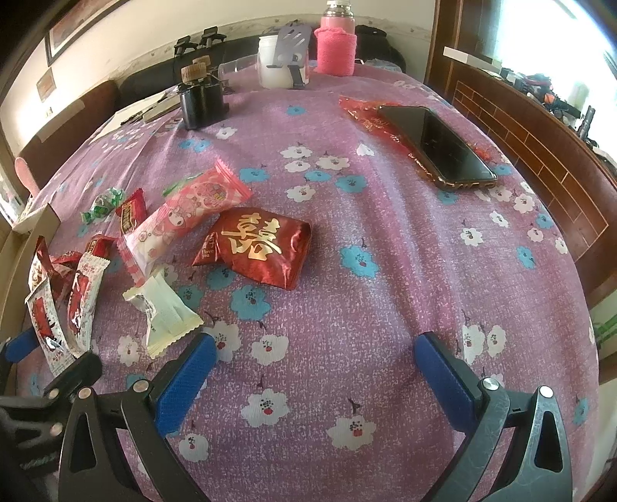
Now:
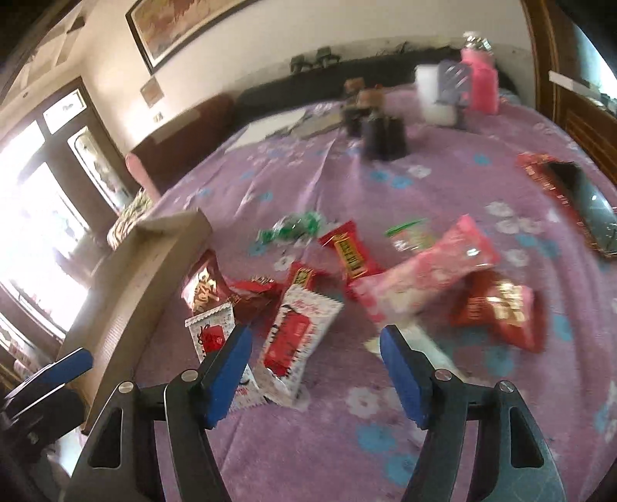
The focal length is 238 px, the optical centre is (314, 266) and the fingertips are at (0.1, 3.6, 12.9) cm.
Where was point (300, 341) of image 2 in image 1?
[82, 298]
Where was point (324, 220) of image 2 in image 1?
[126, 193]
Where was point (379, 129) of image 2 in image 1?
[196, 99]
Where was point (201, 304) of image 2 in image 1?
[34, 284]
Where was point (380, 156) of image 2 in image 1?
[196, 125]
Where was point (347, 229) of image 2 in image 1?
[135, 196]
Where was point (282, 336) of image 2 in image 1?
[74, 297]
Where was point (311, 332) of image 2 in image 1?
[88, 289]
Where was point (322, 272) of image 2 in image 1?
[112, 238]
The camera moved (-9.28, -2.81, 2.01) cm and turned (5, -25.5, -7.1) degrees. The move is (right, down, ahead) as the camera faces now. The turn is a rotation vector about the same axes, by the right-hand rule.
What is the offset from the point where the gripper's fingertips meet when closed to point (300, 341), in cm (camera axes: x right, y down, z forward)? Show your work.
Match in image 1: (82, 298)
Lens distortion: too large to triangulate
Depth by eye ≈ 14.0 cm
Right of the camera ≈ -0.8 cm
Down from the camera ≈ 4.6 cm
From the fingertips = (right, down, depth) − fingertips = (-0.8, 4.6, 14.0) − (0.1, 3.6, 12.9) = (-0.9, 1.0, 1.1) cm
Between the fingers? maybe
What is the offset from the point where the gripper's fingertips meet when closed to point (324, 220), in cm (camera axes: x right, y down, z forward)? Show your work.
Match in image 1: (126, 193)
Lens distortion: too large to triangulate
Depth by eye ≈ 21.8 cm
Right of the camera = (x − centre x) × depth ÷ focal length = (324 − 314) × 21.8 ÷ 238 = 0.9 cm
Down from the camera = (y − centre y) × depth ÷ focal length = (220 − 266) × 21.8 ÷ 238 = -4.2 cm
From the fingertips = (right, down, depth) − fingertips = (0.9, -4.2, 21.8) − (0.1, 3.6, 12.9) = (0.8, -7.8, 8.9) cm
Between the fingers? no
